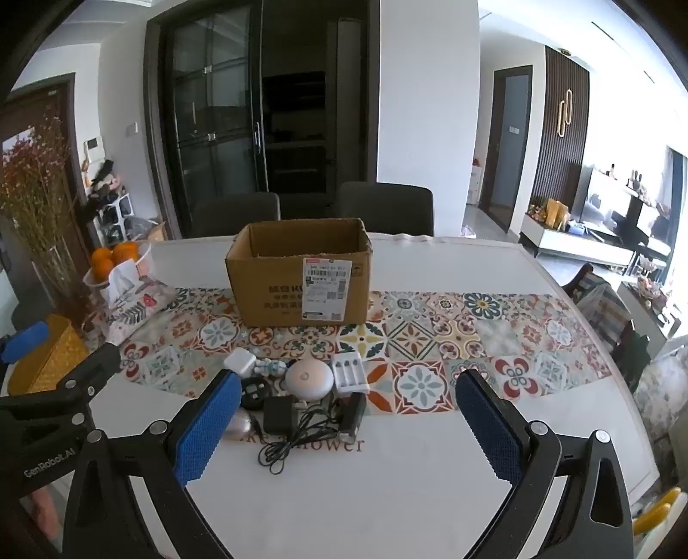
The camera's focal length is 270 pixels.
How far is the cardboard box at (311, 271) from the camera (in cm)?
43.7
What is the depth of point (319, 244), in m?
0.54
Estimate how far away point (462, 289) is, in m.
0.59
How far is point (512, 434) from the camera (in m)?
0.06
